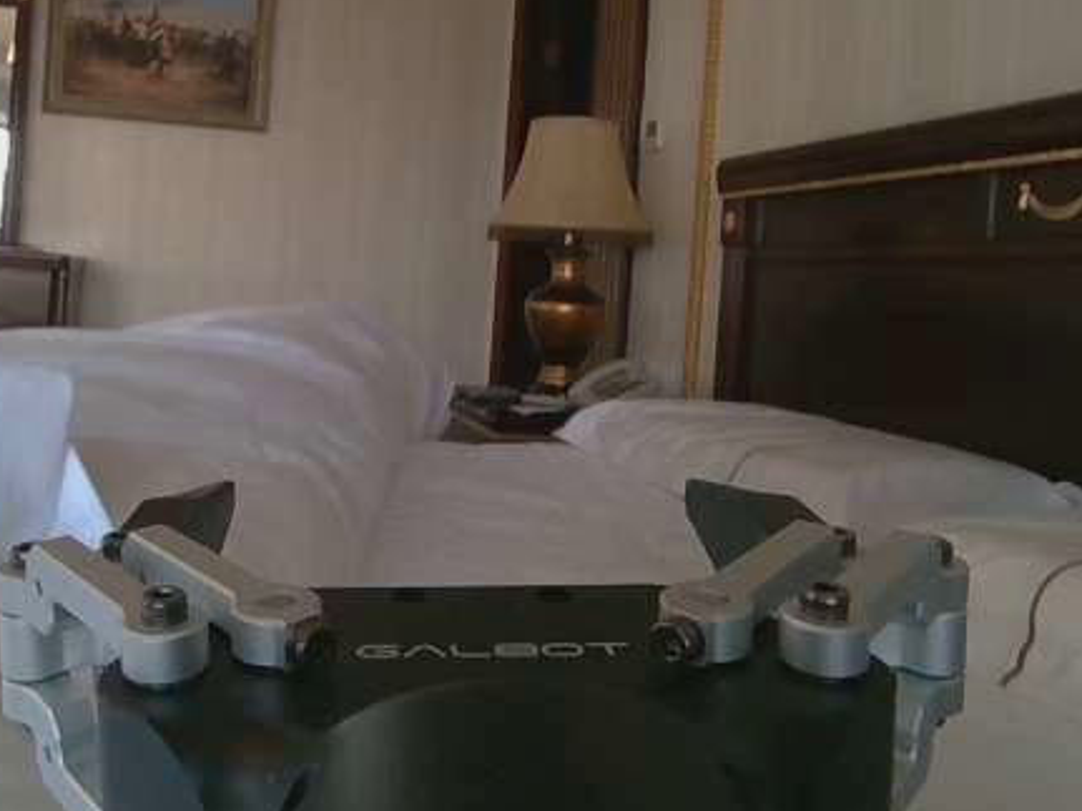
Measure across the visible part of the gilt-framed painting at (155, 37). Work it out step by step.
Actual size ~ 76.1 cm
Endpoints: (51, 28), (269, 47)
Size in pixels = sqrt((269 - 51)**2 + (47 - 28)**2) = 219 px
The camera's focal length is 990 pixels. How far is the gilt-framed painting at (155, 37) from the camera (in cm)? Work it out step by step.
Depth = focal length * actual size / size in pixels = 990 * 76.1 / 219 = 344.0 cm
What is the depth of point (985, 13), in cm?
155.0
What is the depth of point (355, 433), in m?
1.110
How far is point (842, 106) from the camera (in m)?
1.885
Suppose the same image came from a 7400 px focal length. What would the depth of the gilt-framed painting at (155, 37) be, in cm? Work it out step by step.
Depth = focal length * actual size / size in pixels = 7400 * 76.1 / 219 = 2571.4 cm
